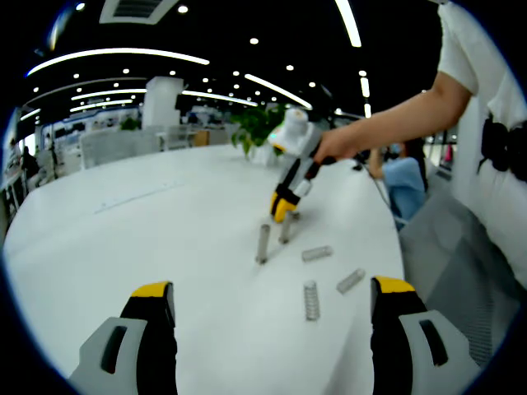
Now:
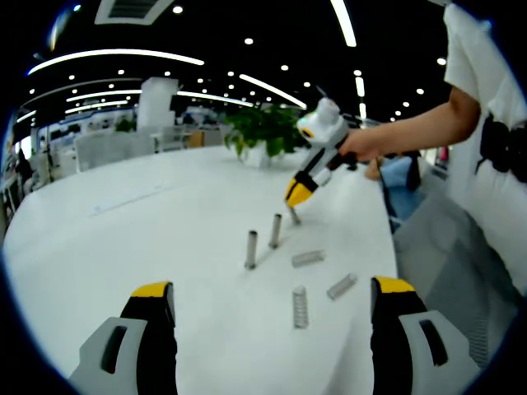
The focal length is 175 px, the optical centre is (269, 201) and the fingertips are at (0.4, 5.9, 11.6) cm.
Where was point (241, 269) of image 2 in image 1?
[251, 264]
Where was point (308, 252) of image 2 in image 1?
[317, 247]
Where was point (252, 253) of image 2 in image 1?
[263, 247]
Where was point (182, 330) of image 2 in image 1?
[185, 328]
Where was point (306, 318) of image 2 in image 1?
[317, 311]
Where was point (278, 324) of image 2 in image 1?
[288, 318]
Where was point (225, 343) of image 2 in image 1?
[233, 338]
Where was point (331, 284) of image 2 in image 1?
[340, 278]
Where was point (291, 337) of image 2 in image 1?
[302, 330]
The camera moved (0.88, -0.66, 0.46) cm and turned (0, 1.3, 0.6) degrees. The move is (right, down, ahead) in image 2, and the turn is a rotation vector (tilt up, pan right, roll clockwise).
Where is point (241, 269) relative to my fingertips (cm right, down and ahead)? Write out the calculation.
Same point in image 1: (251, 264)
Lens distortion: small
With the camera's turn undone = (251, 264) rotated by (0, -1.3, -0.6) degrees = (248, 264)
Shift in x = 248 - 241 = 7 px, too small to triangulate
Depth ≈ 22.4 cm
Right of the camera ≈ -3.8 cm
Down from the camera ≈ 9.3 cm
From the fingertips = (right, down, depth) - fingertips = (-3.8, 9.3, 22.4) - (0.4, 5.9, 11.6) = (-4.2, 3.4, 10.8) cm
If I closed now, would that point be between the fingertips? no
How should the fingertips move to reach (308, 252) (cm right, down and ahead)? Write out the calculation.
Same point in image 1: (317, 247)
Lens distortion: small
With the camera's turn undone = (317, 247) rotated by (0, -1.3, -0.6) degrees = (313, 246)
Shift in y = 246 - 252 = -6 px, too small to triangulate
Depth ≈ 27.7 cm
Right of the camera ≈ 6.5 cm
Down from the camera ≈ 8.4 cm
From the fingertips = (right, down, depth) - fingertips = (6.5, 8.4, 27.7) - (0.4, 5.9, 11.6) = (6.1, 2.5, 16.1) cm
If I closed now, would that point be between the fingertips? no
